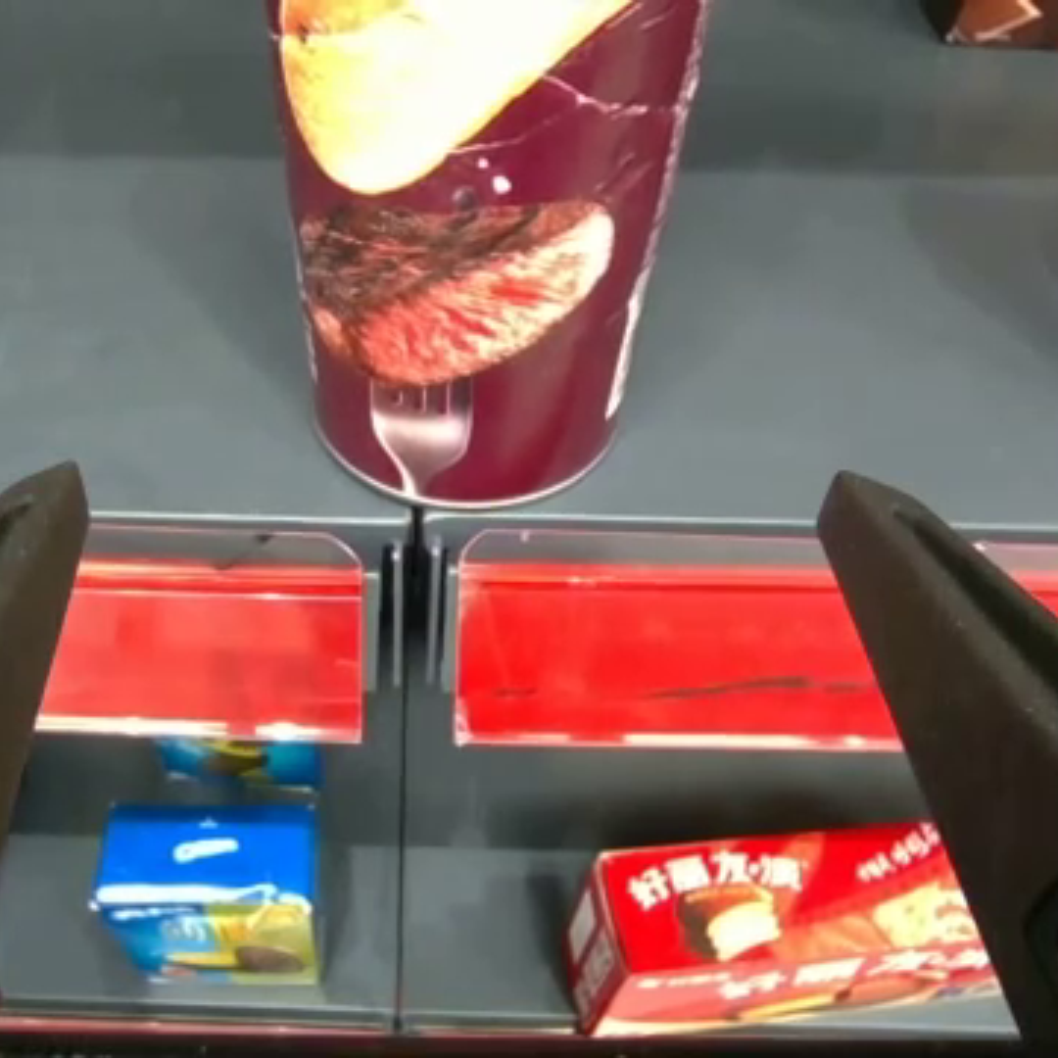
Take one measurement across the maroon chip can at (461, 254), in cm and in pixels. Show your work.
Actual size ≈ 6.0 cm
Edges: (298, 254), (650, 254)
Size in the image = 650 - 298 = 352 px
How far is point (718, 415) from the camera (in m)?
0.210
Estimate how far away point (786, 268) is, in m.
0.242
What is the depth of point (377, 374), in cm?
17.5
